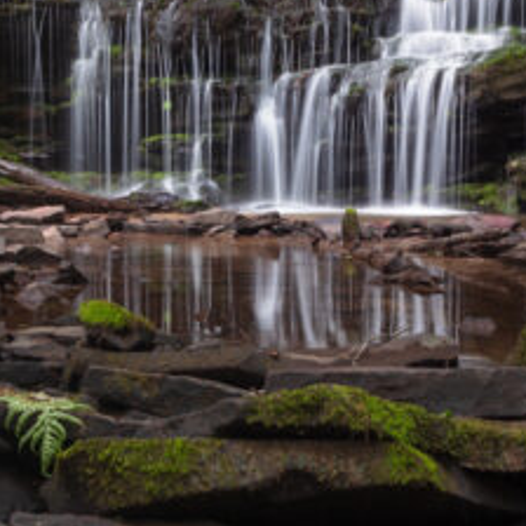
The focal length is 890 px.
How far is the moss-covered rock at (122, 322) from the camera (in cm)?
428.9
